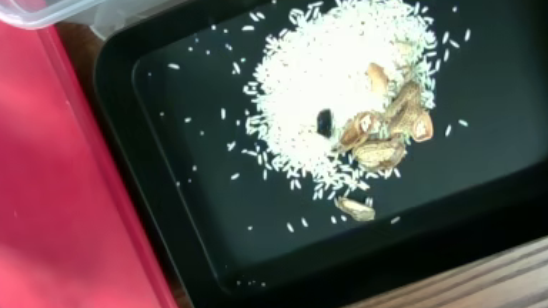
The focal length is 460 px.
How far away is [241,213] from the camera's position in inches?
11.47

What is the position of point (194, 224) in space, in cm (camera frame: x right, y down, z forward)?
(-5.1, 4.5, 29.2)

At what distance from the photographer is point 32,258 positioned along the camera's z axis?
0.291 meters

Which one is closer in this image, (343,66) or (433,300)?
(343,66)

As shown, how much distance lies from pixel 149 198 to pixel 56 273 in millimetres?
101

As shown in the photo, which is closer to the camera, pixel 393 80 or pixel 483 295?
pixel 393 80

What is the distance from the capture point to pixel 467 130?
0.287 m

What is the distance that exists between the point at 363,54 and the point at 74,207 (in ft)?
0.656

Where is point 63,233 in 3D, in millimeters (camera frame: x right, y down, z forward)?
(-136, 51, 289)

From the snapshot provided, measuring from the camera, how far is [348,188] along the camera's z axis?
29.0cm

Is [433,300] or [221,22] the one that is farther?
[433,300]

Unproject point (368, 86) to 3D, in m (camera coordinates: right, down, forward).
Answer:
(0.054, -0.038, 0.272)

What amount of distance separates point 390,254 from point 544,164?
0.109m

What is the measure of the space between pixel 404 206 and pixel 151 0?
19.0cm

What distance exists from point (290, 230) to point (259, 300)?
0.168ft

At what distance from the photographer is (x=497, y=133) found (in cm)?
28.8

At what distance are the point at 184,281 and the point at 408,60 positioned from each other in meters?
0.182

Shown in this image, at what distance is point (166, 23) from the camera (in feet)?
0.841

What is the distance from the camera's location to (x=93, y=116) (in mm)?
270

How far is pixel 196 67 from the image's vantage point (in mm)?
277

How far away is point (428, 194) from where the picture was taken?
0.292 meters
